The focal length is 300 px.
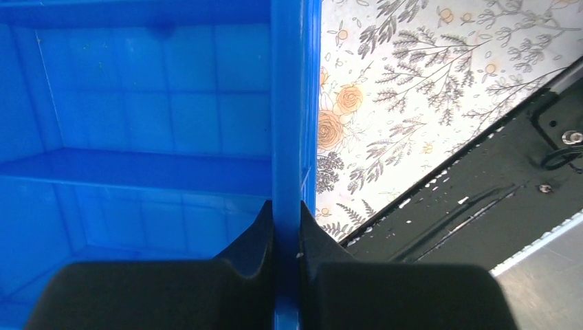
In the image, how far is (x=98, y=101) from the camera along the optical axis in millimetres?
196

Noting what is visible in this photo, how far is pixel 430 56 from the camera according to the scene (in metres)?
0.292

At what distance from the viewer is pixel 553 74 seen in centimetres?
28.1

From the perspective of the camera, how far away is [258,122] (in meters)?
0.185

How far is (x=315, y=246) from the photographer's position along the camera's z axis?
0.088m

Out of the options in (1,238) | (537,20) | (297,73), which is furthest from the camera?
(537,20)

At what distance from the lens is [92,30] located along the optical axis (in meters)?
0.181

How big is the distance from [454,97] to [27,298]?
14.97 inches

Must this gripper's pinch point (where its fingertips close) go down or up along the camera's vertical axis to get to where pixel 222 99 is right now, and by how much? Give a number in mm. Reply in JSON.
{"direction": "up", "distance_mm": 61}

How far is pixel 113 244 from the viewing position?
0.743 feet

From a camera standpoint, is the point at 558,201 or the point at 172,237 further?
the point at 558,201

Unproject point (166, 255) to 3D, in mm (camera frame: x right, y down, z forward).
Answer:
(-95, 66, 221)

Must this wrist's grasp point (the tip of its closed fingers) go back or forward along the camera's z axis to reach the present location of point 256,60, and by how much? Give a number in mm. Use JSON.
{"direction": "forward", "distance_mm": 23}

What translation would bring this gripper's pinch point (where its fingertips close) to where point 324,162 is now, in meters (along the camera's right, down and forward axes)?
(0.036, -0.025, 0.175)

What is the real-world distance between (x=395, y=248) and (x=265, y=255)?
286mm

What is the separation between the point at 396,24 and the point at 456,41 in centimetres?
6.1

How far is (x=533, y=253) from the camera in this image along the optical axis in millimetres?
311

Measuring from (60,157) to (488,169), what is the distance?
37.1cm

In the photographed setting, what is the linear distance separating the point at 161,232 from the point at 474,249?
313mm

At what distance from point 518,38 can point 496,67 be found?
0.102 feet

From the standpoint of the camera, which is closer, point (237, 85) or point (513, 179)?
point (237, 85)

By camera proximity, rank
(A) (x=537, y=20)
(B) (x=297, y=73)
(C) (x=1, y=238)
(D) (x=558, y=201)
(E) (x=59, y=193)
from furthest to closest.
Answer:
(D) (x=558, y=201) → (A) (x=537, y=20) → (E) (x=59, y=193) → (C) (x=1, y=238) → (B) (x=297, y=73)

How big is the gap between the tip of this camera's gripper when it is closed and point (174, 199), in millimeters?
98

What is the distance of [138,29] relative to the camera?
17.6 centimetres

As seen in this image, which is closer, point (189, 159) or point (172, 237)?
point (189, 159)

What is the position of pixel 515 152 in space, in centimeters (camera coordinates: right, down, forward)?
(22.6, -1.6, 29.6)

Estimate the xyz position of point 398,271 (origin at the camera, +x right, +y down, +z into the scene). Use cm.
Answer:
(1.2, 1.2, 3.4)
